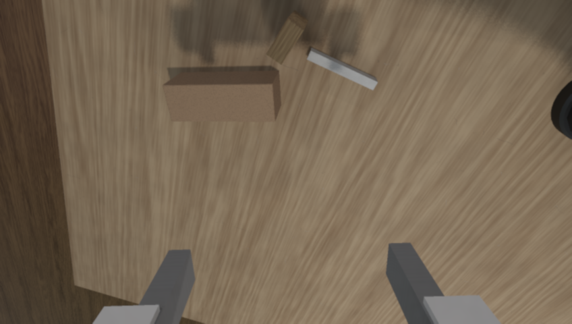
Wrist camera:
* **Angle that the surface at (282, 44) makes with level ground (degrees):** 0°
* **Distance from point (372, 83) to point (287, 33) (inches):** 5 inches
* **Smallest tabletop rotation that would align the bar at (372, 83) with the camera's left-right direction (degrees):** 23°
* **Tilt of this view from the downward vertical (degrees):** 32°
